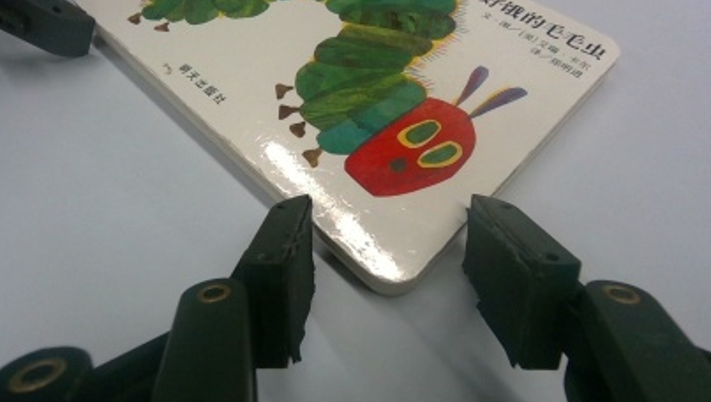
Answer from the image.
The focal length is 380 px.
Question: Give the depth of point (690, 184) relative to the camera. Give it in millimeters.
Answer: 119 millimeters.

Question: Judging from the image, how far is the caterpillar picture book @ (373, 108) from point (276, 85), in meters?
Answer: 0.040 meters.

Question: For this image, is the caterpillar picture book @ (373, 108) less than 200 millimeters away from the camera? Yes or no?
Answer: Yes.

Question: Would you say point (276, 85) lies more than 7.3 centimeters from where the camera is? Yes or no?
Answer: Yes.

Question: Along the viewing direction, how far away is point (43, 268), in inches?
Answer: 4.4 inches.

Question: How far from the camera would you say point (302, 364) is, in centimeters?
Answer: 9.6 centimeters.

